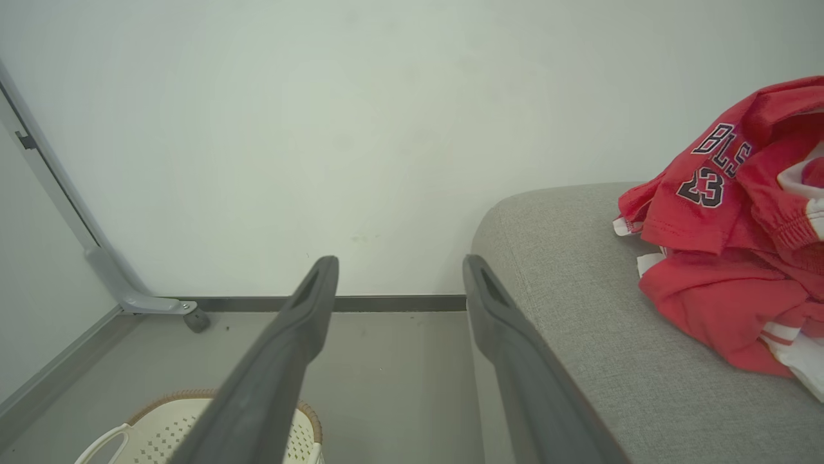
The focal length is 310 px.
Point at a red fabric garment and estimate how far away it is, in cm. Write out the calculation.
Position in the image: (730, 207)
Endpoints: (721, 115), (721, 354)
Size in the image = 354 - 115 = 239 px
Real size ≈ 16.8 cm
Depth = focal length · real size / size in the image = 310 · 16.8 / 239 = 21.8 cm
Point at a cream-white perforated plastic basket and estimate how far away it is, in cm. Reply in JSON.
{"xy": [152, 432], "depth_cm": 44.9}
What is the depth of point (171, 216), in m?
0.685
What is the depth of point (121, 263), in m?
0.771
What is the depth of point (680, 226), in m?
0.235
